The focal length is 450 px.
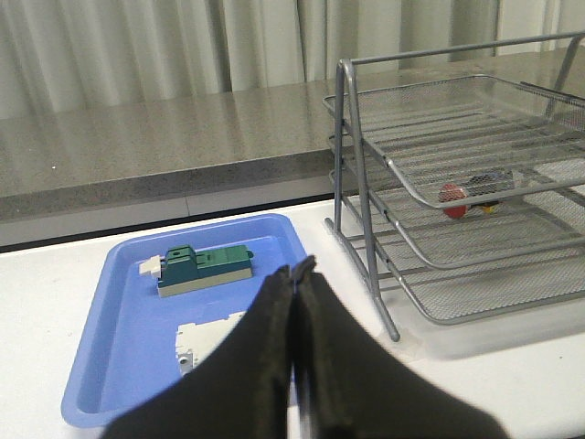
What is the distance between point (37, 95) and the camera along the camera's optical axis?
117.1cm

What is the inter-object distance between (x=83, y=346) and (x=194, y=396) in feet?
1.500

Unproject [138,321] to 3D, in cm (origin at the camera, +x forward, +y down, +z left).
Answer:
(52.6, 14.3, 18.0)

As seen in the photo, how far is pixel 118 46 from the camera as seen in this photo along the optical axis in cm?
114.9

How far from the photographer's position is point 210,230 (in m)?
0.662

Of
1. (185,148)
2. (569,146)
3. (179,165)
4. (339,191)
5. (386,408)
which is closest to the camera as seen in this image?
(386,408)

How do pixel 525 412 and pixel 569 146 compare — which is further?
pixel 569 146

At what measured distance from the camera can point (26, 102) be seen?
117.2 centimetres

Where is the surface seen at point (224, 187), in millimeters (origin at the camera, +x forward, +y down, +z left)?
(743, -20, 114)

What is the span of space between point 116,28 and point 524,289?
3.547 ft

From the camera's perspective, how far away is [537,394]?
0.390 meters

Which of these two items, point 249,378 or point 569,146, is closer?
point 249,378

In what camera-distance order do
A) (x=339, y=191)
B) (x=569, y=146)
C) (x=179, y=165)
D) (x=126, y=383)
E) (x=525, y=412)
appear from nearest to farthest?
1. (x=525, y=412)
2. (x=126, y=383)
3. (x=569, y=146)
4. (x=339, y=191)
5. (x=179, y=165)

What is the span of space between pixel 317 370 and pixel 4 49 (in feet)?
4.309

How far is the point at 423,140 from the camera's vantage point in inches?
21.91

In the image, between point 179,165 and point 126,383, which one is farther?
point 179,165

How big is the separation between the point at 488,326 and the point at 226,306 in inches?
11.45

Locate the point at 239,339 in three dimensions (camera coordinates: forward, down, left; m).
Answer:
(0.083, 0.026, 0.010)

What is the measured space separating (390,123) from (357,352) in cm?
57.8

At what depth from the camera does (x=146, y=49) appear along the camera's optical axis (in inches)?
45.69

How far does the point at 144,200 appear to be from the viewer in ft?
2.391

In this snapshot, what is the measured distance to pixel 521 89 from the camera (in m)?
0.595

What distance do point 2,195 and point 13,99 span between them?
0.591m
